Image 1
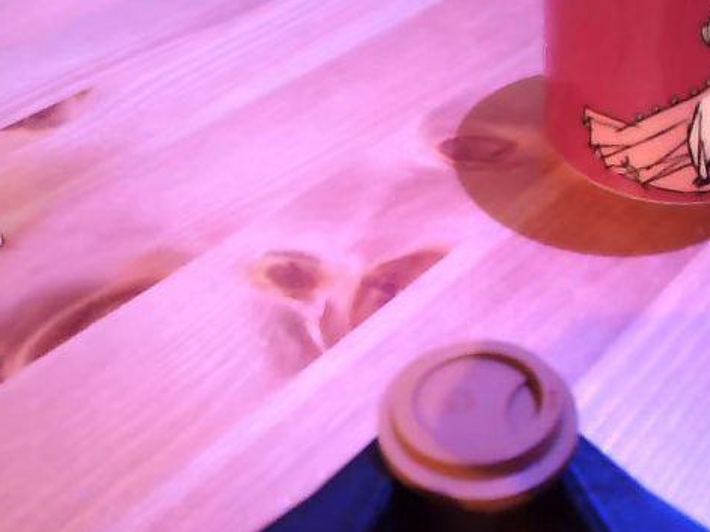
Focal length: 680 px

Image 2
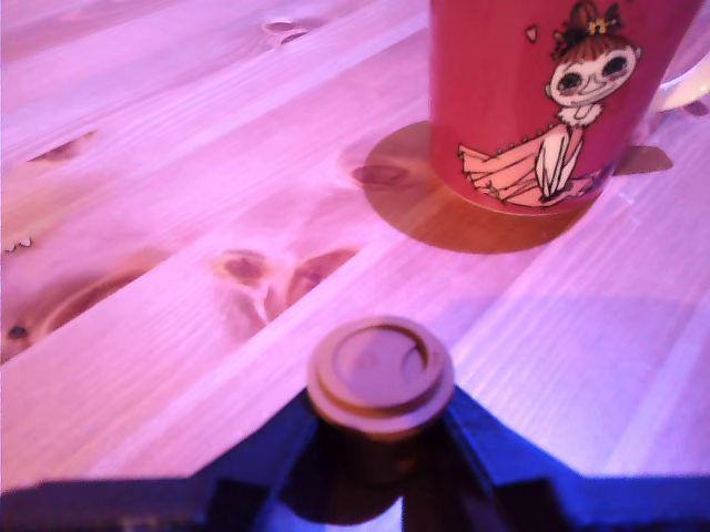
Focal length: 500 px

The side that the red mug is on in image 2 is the right.
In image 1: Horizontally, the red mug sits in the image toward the right.
